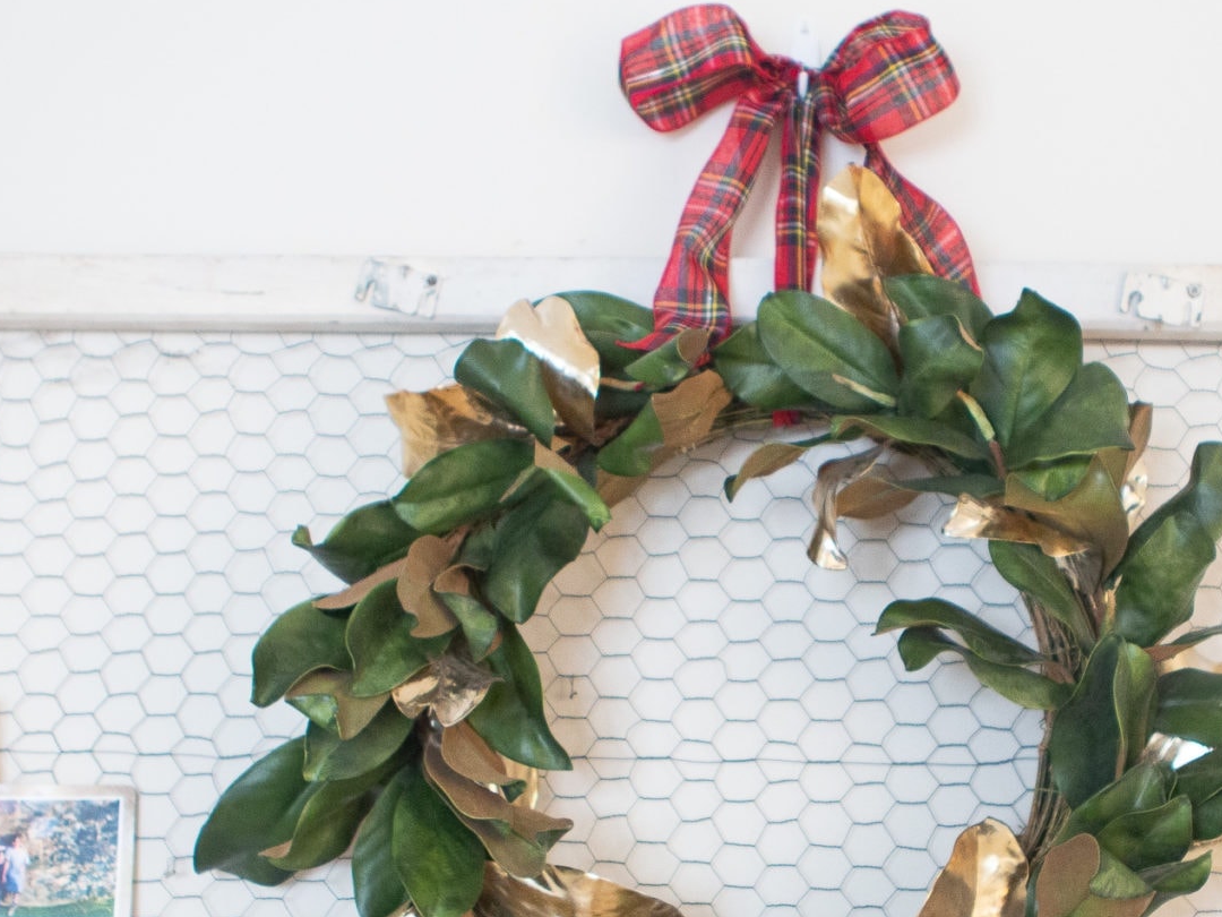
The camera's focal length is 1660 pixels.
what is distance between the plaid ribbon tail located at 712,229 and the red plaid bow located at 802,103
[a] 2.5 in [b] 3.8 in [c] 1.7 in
b

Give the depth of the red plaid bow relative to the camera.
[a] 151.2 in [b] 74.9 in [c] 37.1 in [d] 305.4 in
c

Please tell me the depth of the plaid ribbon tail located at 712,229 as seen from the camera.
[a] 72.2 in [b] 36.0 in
b

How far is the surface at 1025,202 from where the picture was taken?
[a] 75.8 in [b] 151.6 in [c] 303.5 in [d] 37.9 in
d

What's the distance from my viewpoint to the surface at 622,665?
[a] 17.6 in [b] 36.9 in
b

